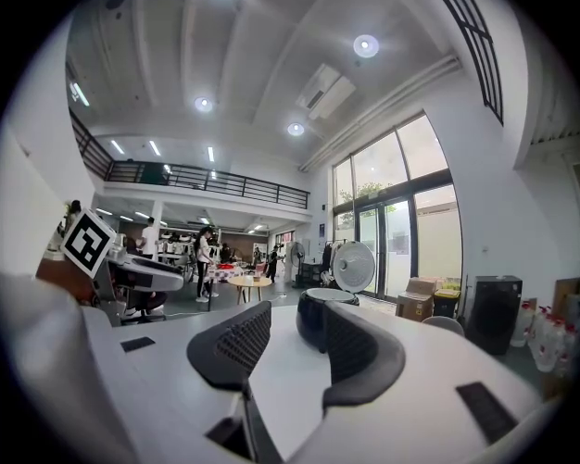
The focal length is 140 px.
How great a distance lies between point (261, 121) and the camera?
4.875m

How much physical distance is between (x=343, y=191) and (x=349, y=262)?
4895mm

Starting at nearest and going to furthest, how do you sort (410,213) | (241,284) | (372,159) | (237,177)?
(241,284) < (410,213) < (372,159) < (237,177)

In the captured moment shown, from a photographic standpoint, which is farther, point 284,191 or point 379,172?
point 284,191

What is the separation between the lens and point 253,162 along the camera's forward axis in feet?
19.188

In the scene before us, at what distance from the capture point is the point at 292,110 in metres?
4.264

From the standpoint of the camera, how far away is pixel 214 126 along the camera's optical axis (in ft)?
15.493

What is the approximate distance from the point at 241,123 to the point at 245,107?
0.757 meters

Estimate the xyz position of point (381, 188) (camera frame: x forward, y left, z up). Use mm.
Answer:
(3575, -2649, 1281)

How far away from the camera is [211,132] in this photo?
4830 mm

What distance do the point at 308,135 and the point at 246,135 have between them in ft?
8.790

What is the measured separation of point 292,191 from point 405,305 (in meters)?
5.804

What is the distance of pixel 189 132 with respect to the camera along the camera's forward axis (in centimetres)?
454.0

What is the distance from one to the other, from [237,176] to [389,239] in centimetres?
580.5

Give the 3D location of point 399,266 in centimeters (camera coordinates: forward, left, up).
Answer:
(287.3, -269.3, -83.8)

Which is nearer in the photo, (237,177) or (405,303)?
(405,303)

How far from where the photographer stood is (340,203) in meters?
5.122

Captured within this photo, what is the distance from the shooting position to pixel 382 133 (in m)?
3.486

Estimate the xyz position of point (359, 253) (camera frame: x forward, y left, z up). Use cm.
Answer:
(74.8, -39.9, -12.1)

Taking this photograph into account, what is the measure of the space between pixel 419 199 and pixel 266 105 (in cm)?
576.3

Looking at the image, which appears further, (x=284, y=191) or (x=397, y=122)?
(x=284, y=191)

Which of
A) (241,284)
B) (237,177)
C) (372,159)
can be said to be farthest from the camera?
(237,177)

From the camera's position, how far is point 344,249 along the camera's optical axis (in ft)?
2.811
